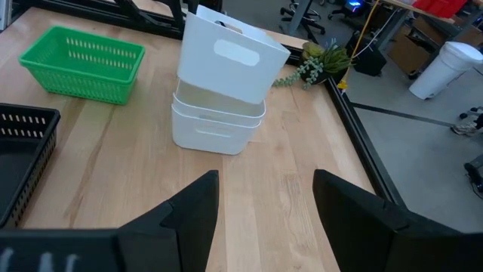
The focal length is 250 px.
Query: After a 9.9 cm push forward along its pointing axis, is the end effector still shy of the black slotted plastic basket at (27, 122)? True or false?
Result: true
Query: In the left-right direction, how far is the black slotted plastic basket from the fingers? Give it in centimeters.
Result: left: 28.7 cm
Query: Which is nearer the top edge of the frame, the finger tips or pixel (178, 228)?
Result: the finger tips
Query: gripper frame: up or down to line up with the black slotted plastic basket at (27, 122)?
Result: down
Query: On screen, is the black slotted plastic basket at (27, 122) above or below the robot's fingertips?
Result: above
